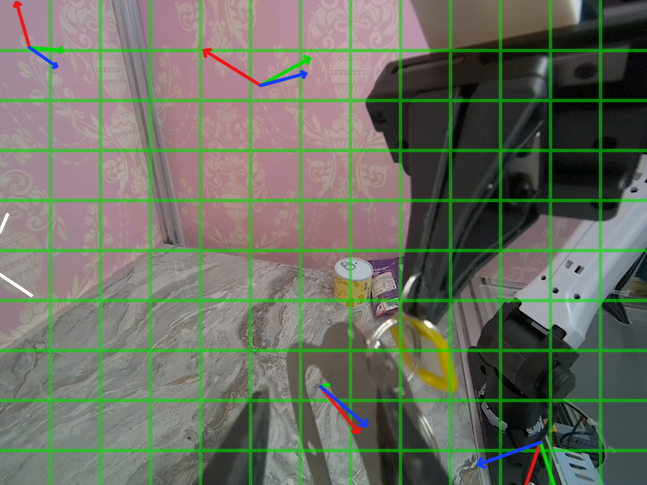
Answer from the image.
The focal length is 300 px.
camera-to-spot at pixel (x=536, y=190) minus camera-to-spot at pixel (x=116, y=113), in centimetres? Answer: -51.9 centimeters
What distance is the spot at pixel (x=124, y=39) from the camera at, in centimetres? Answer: 62.0 centimeters
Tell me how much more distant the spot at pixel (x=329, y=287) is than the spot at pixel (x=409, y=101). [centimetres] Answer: 51.1 centimeters
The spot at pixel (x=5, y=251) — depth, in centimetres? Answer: 49.2 centimeters
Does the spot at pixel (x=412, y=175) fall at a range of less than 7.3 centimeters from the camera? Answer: nope
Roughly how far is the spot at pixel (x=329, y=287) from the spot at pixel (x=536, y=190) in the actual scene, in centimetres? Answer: 53.3 centimeters
